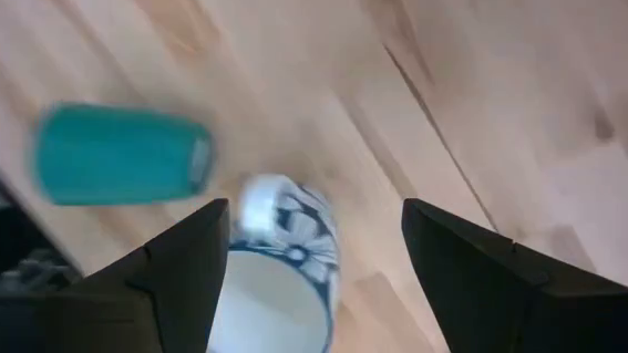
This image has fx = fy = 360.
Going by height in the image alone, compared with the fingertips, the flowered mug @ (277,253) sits lower.
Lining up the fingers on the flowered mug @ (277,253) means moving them 1.8 cm to the left and 5.9 cm down.
